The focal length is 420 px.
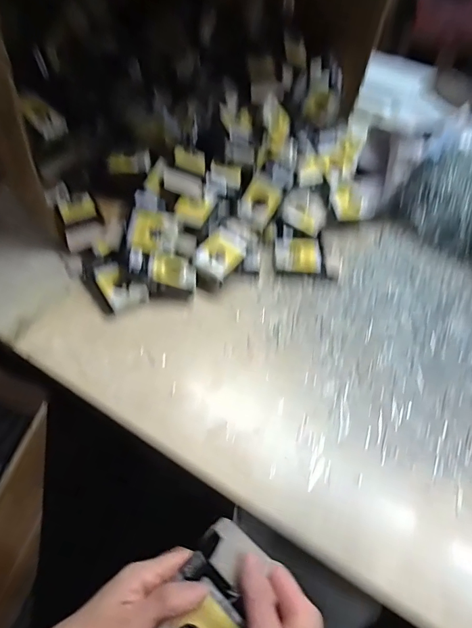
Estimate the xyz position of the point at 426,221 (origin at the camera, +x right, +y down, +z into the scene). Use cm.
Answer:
(29.7, -14.4, 64.8)

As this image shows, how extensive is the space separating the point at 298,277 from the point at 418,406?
225 millimetres

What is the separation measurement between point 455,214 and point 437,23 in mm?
1876

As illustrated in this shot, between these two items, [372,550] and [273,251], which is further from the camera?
[273,251]

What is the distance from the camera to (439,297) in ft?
1.929

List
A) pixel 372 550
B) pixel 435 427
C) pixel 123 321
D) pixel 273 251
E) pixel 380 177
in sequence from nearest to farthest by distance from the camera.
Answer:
pixel 372 550 → pixel 435 427 → pixel 123 321 → pixel 273 251 → pixel 380 177

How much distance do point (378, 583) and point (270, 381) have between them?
0.706 feet

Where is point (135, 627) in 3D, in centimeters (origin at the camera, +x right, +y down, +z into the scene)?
(-6.7, 21.0, 27.8)

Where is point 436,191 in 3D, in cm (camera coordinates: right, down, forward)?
(30.8, -18.8, 63.8)

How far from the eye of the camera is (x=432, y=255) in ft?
2.098

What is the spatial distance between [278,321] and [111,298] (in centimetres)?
21.2

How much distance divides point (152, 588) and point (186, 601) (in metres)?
0.028

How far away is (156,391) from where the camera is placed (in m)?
0.458

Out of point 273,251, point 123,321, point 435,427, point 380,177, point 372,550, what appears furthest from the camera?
point 380,177

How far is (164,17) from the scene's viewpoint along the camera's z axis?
62.8cm

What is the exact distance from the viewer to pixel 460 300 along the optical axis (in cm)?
58.7

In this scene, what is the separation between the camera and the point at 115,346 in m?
0.491

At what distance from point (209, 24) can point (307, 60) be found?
180mm

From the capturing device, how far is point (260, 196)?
60.4 cm

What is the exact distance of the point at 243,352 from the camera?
1.655 feet

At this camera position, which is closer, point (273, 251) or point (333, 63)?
point (273, 251)

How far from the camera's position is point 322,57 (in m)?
0.737

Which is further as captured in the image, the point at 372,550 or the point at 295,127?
the point at 295,127
